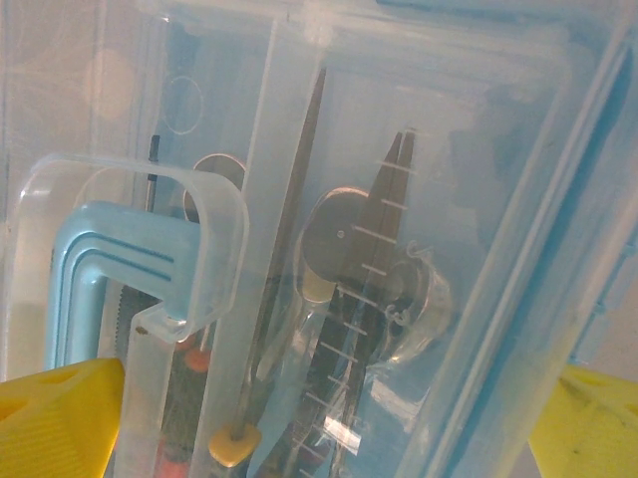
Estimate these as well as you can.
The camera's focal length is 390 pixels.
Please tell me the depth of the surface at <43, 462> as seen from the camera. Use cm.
6.8 centimetres.
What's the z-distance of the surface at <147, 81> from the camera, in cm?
24.6 centimetres.
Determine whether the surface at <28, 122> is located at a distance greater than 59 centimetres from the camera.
No.
